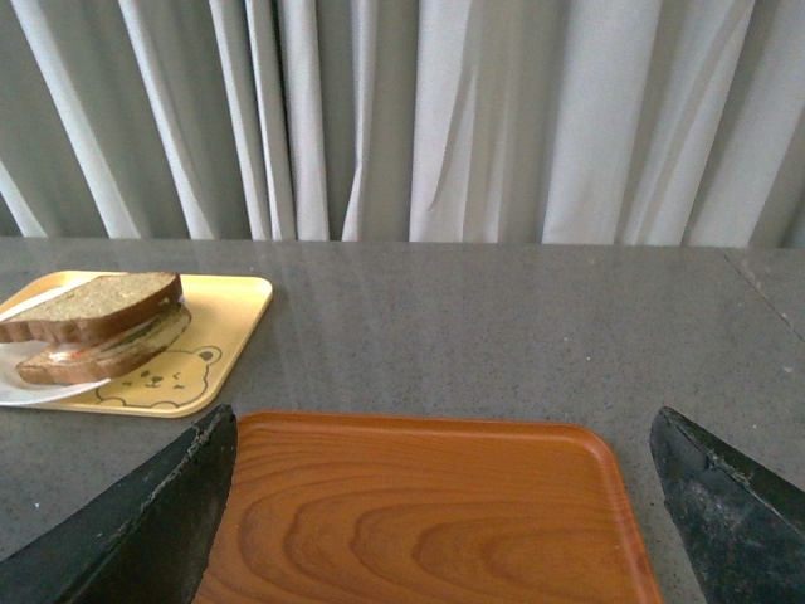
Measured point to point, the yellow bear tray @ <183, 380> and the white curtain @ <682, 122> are 60.3 centimetres apart.
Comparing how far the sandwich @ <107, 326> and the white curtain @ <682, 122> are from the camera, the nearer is the sandwich.
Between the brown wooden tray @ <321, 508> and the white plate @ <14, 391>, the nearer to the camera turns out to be the brown wooden tray.
